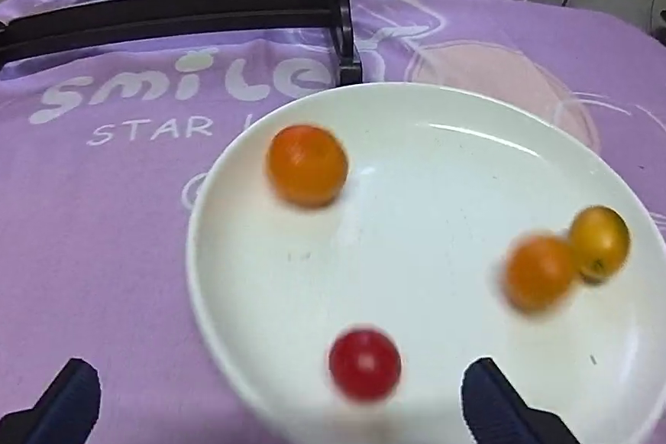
Say the white plate seen at 454,173 is blown rightward. Does it drift toward the edge or the middle of the image? Format: JSON
=> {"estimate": "the edge"}
If this photo were rotated a quarter turn anticlockwise, which part would the white plate seen at 454,173 end up in, top or bottom? Format: JSON
=> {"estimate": "top"}
Reading the picture upward from its lower edge, which comes last, the red cherry tomato seen at 364,360 or the orange seen at 305,160? Format: JSON
=> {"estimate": "the orange"}
